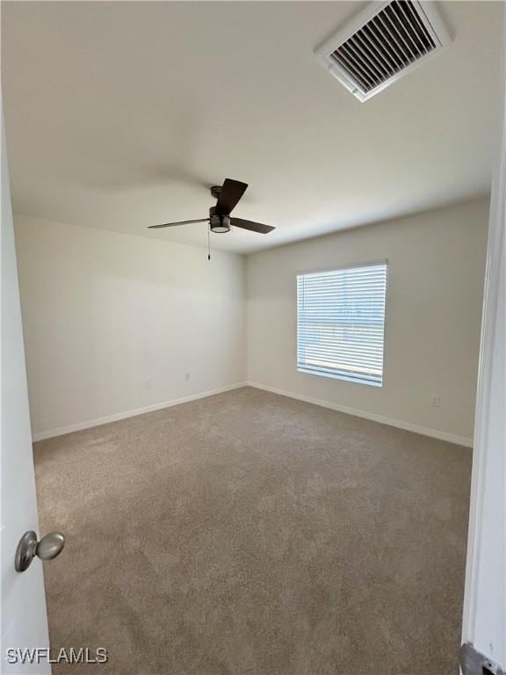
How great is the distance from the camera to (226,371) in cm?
481

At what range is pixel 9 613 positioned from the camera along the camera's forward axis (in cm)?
50

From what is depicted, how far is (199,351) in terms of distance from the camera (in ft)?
14.5

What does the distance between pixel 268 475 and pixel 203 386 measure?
2.39 metres

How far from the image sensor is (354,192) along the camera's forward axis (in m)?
2.40

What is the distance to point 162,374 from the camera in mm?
4012

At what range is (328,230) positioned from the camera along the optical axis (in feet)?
11.6

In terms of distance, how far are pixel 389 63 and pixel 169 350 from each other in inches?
145

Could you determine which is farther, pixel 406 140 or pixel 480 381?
pixel 406 140

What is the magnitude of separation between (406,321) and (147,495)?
3.12 m

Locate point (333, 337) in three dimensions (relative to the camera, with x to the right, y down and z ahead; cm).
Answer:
(114, -1, 388)

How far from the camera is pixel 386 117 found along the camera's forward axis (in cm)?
149

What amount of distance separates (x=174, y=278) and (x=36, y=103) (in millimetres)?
2686

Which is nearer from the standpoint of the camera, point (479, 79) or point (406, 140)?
point (479, 79)

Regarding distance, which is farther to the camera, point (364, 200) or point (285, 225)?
point (285, 225)

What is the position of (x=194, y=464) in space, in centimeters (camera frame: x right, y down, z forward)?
(-54, 117, 251)

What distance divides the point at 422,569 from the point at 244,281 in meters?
4.29

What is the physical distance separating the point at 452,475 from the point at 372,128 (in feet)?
8.74

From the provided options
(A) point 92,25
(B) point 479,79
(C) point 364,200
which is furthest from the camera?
(C) point 364,200

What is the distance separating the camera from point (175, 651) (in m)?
1.13

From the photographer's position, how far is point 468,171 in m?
2.09

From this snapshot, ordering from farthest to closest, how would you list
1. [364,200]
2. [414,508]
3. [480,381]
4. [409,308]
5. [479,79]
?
[409,308] → [364,200] → [414,508] → [479,79] → [480,381]

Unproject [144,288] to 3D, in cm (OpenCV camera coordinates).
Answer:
(-150, -67, 377)
